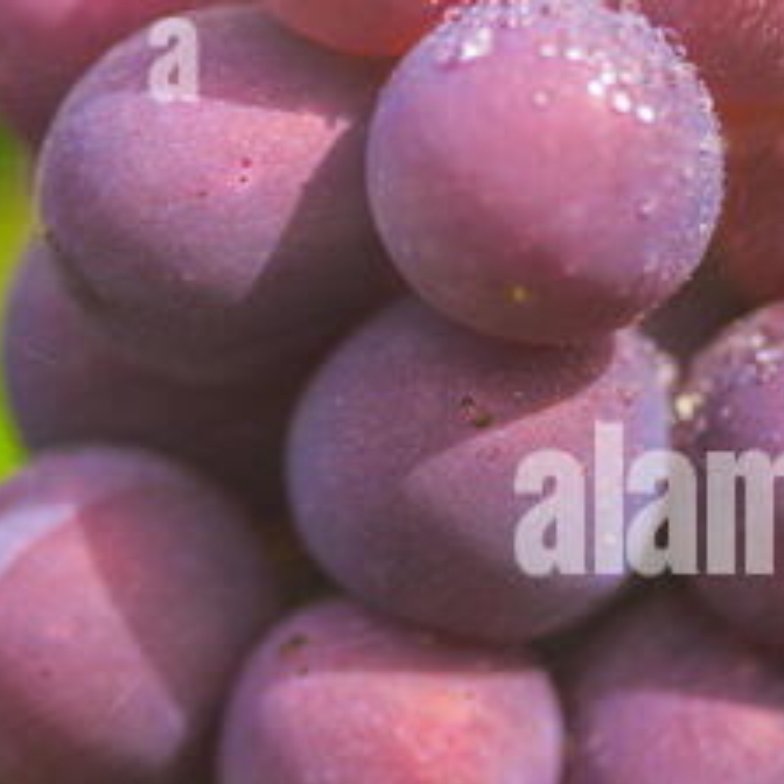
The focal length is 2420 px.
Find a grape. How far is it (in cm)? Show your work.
Pixel: (467, 449)
Edges: (302, 533), (673, 376)
Apparent size = sqrt((673 - 302)^2 + (533 - 376)^2) = 403 px
Physical size: about 1.8 cm
Depth = focal length * physical size / apparent size = 2420 * 1.8 / 403 = 10.8 cm
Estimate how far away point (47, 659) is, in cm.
11.7
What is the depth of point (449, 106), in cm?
10.2
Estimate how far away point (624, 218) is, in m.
0.10
